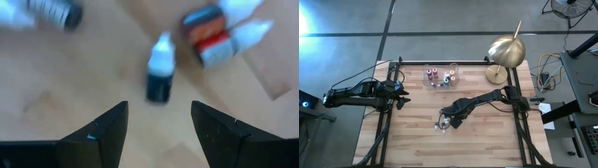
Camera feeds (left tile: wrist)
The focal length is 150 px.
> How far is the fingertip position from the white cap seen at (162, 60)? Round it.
roughly 4 centimetres
